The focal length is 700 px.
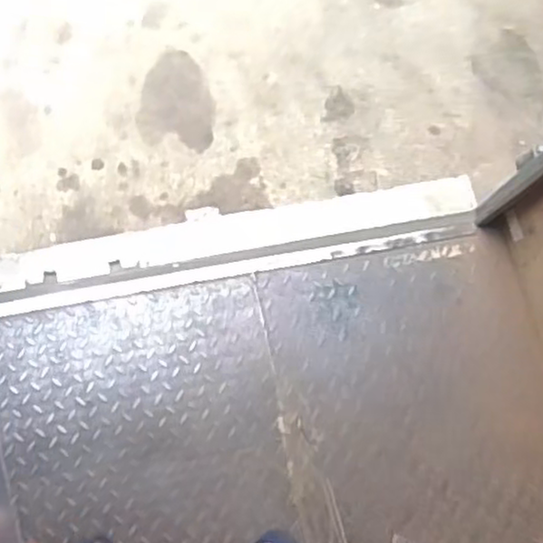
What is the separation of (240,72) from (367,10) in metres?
0.535

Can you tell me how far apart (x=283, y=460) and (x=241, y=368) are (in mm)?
176

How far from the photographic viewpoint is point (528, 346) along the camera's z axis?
1.347 m

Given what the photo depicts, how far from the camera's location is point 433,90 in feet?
8.217

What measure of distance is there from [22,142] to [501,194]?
156.5 centimetres

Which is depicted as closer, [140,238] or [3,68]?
[140,238]

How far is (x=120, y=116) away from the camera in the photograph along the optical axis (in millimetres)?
2339

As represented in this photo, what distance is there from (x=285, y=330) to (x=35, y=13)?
1.681 metres

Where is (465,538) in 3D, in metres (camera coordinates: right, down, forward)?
(0.319, 0.449, 1.268)

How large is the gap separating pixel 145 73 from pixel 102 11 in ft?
0.961

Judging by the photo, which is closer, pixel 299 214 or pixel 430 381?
pixel 430 381

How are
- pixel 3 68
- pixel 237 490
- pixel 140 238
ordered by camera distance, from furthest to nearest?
pixel 3 68 → pixel 140 238 → pixel 237 490

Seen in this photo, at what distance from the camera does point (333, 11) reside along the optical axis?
2434 mm

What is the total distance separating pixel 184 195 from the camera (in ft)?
7.518

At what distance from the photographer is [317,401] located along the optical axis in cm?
131.5

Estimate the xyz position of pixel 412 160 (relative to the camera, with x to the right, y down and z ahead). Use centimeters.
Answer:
(45.9, -37.4, 239.5)

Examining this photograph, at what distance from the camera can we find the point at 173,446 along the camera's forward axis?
127.6cm

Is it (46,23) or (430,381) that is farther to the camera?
(46,23)

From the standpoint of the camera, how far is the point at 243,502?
4.128 ft

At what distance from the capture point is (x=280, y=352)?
4.369 ft

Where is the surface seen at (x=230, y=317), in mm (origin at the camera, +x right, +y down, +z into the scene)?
(-83, 86, 1335)

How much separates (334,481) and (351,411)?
127 millimetres

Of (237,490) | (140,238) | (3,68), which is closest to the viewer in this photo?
(237,490)
